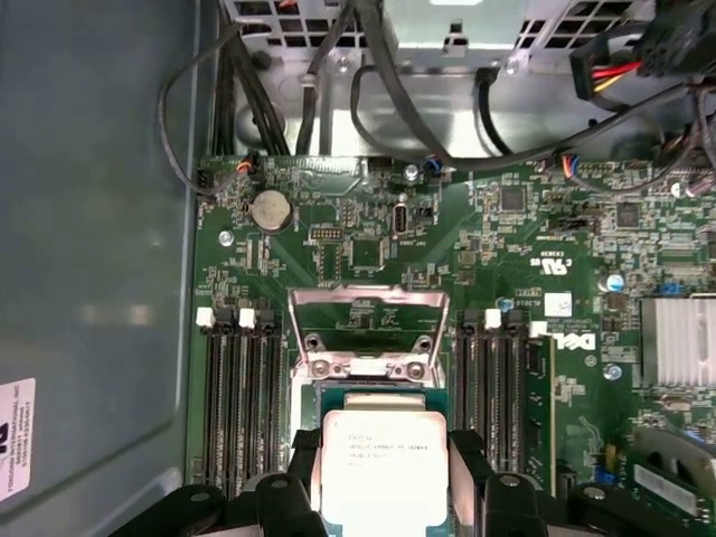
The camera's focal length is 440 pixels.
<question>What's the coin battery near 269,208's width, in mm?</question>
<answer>23 millimetres.</answer>
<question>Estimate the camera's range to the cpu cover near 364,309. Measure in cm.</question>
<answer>22.3 centimetres.</answer>
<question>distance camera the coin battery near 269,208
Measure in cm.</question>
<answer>22.3 centimetres.</answer>
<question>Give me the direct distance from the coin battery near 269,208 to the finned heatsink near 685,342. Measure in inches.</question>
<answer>8.3 inches.</answer>
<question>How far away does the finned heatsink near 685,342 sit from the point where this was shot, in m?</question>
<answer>0.207 metres.</answer>
